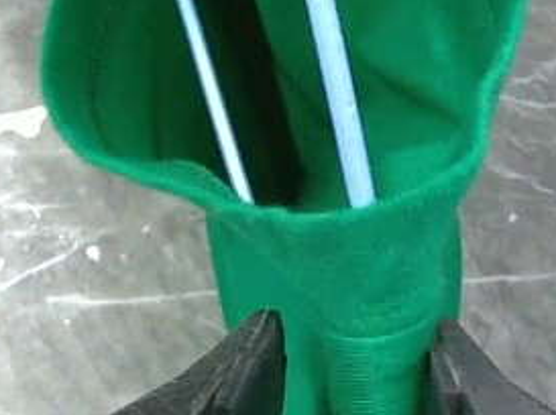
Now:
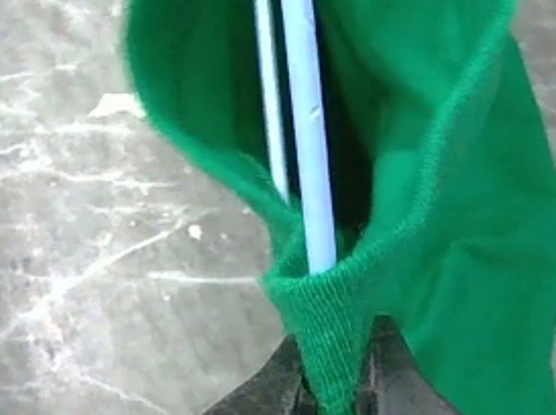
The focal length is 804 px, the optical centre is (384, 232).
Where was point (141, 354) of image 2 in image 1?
[44, 381]
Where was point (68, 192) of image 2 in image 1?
out of view
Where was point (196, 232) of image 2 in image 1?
[94, 254]
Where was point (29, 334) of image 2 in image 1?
out of view
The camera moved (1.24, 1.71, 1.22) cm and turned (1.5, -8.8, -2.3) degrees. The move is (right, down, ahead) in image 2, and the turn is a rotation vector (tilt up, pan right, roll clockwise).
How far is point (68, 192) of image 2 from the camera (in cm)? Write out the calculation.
Same point in image 1: out of view, so can't triangulate
Depth by eye ≈ 42.8 cm
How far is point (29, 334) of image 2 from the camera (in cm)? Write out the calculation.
Same point in image 1: out of view, so can't triangulate
Depth by eye ≈ 41.2 cm
